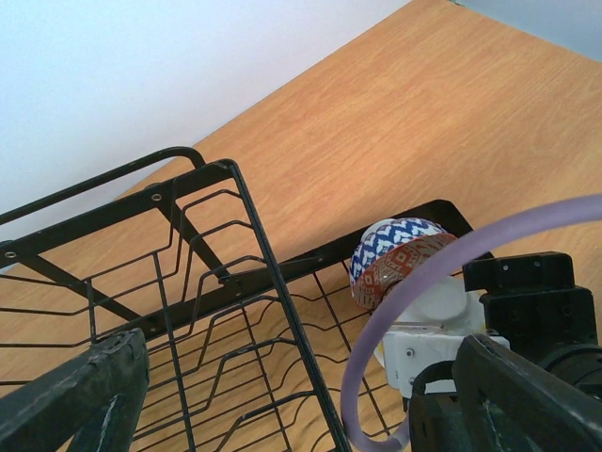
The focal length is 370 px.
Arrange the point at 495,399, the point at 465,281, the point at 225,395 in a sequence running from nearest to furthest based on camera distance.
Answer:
the point at 495,399, the point at 465,281, the point at 225,395

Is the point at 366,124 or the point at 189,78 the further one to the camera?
the point at 366,124

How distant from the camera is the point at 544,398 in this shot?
6.1 cm

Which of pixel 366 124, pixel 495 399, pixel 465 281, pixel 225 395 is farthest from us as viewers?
pixel 366 124

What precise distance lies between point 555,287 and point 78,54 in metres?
0.503

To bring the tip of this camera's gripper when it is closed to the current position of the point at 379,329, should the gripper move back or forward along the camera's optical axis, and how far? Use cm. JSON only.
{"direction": "forward", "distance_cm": 4.2}

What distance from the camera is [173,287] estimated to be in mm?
461

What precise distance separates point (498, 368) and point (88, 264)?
536 millimetres

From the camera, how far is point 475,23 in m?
0.647

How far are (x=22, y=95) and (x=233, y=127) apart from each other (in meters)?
0.279

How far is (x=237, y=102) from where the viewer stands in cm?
59.6

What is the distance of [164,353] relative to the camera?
41.2 cm

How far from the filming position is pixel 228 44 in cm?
51.8

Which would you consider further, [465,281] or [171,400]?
[171,400]

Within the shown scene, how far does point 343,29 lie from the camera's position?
642 mm

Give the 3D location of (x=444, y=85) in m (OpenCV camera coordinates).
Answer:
(0.232, -0.218, 0.579)

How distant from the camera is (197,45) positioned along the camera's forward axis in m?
0.489

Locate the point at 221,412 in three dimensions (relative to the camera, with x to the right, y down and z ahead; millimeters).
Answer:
(-78, 194, 375)

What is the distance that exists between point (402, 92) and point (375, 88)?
0.042 metres

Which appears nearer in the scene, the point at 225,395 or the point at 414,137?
the point at 225,395

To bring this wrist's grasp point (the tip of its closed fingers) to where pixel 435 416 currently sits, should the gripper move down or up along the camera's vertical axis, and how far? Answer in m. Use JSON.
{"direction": "down", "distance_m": 0.037}

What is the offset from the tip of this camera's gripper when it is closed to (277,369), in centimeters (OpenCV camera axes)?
(-2.3, 12.3, 29.7)

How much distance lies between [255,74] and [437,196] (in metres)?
0.337

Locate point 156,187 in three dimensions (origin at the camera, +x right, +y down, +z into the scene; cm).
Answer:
(-8.7, -2.2, 22.6)

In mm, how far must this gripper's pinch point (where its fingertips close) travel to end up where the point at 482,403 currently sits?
43

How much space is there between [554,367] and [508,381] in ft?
0.519

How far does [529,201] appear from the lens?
45.8 centimetres
